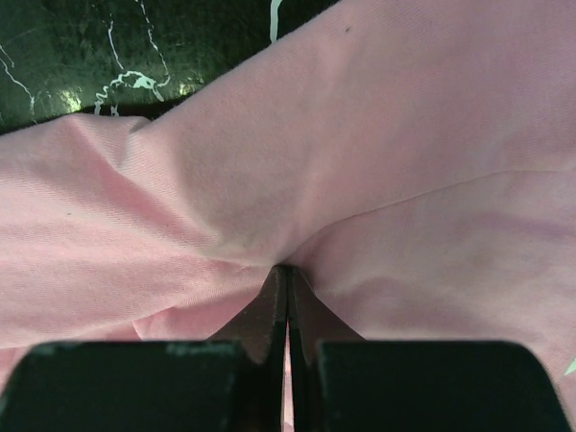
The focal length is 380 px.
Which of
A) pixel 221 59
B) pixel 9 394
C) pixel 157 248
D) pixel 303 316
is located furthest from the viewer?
pixel 157 248

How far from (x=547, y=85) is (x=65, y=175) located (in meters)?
0.152

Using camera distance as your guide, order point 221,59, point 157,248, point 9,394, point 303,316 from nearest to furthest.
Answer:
point 9,394, point 303,316, point 221,59, point 157,248

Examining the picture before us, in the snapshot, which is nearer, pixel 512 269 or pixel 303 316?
pixel 303 316

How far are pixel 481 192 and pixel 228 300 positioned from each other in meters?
0.101

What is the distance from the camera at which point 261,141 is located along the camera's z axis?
11.9 cm

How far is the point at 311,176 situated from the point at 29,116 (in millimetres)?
102

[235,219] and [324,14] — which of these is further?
[235,219]

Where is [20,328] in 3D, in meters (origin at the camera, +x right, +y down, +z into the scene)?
(-0.111, 0.047, 0.154)

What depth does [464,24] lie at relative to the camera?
0.341ft

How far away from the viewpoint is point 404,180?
0.410ft

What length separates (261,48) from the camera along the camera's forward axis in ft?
0.370

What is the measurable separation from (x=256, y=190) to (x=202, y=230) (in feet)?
0.080

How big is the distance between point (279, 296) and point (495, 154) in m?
0.082

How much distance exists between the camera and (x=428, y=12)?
10.2 centimetres

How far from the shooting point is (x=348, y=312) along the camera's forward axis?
14.7 cm

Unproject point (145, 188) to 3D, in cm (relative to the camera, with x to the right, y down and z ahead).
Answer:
(-4.7, -0.9, 12.5)

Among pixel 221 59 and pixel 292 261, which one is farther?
pixel 292 261

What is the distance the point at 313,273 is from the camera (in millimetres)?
142

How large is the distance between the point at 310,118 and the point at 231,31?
0.112 feet

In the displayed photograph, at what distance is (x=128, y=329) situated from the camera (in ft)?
0.515

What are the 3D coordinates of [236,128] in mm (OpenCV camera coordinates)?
(-16, -27, 117)

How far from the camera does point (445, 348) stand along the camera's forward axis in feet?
0.110
